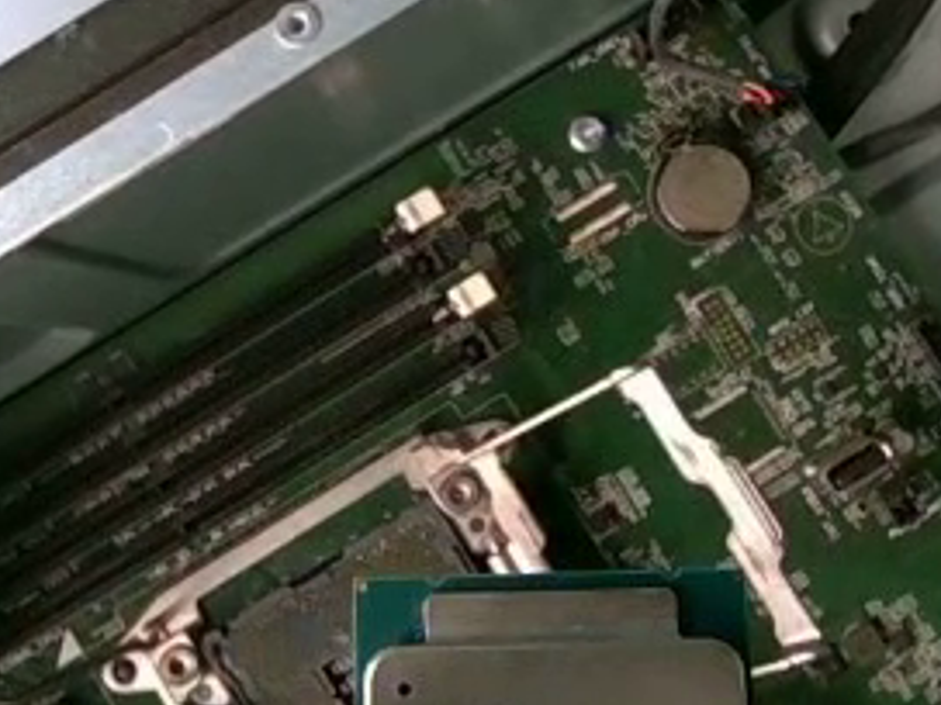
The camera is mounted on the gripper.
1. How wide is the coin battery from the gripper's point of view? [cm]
about 2.1 cm
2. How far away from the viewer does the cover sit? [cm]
about 29.3 cm
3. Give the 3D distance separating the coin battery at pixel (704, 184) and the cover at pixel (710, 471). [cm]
about 6.2 cm
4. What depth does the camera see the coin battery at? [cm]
about 29.5 cm
